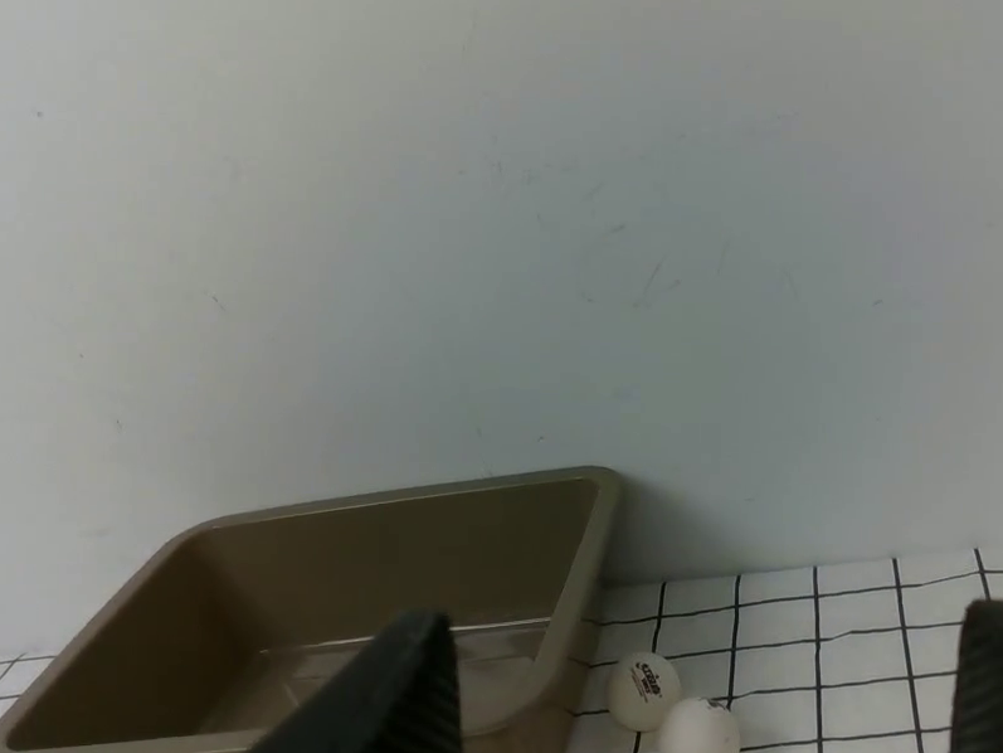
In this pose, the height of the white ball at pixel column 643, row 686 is three centimetres.
